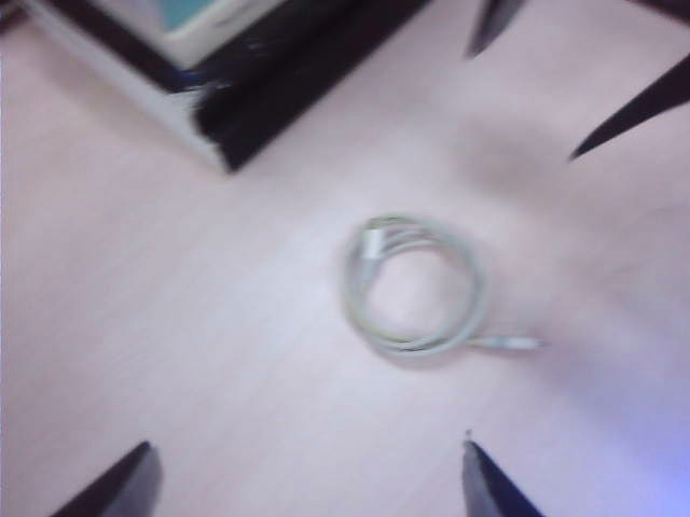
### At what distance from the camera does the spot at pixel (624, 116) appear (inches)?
I'd say 7.7 in.

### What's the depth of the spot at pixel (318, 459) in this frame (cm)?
The spot at pixel (318, 459) sits about 23.2 cm away.

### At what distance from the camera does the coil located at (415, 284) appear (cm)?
It's 26.7 cm away.

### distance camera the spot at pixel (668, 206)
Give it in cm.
About 27.9 cm.

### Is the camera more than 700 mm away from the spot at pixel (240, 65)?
no

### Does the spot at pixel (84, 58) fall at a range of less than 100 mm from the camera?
no

